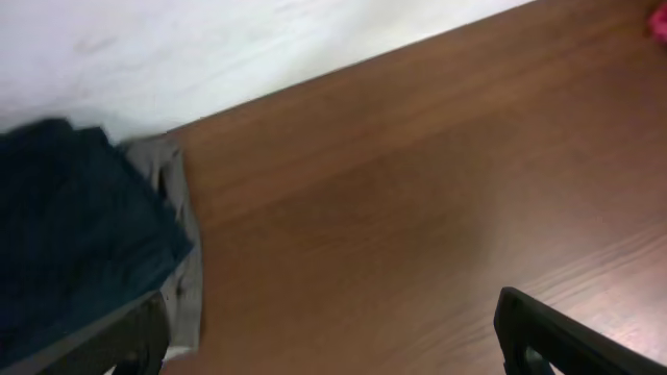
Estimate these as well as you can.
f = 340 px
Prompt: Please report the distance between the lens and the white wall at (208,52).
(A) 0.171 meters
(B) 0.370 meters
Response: B

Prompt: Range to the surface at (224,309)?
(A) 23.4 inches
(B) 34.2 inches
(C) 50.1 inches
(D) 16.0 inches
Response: D

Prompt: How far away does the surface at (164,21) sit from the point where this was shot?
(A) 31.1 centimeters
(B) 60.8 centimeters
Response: A

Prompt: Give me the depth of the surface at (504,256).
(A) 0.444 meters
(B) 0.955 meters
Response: A

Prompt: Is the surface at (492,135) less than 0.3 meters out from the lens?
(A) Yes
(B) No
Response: B

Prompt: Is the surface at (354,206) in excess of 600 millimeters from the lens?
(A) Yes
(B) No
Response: B

